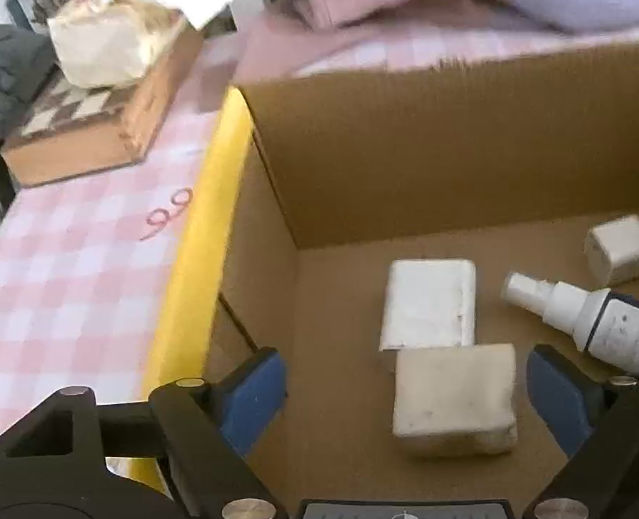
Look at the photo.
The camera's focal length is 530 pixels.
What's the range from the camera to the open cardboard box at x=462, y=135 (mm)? 242 mm
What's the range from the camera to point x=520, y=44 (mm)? 413 mm
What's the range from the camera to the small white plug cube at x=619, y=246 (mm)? 232 mm
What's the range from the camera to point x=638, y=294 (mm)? 239 mm
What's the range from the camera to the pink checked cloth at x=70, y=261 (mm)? 369 mm
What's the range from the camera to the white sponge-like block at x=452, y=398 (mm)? 205 mm
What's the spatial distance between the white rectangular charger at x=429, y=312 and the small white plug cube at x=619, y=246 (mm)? 101 mm
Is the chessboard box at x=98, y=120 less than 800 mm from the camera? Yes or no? yes
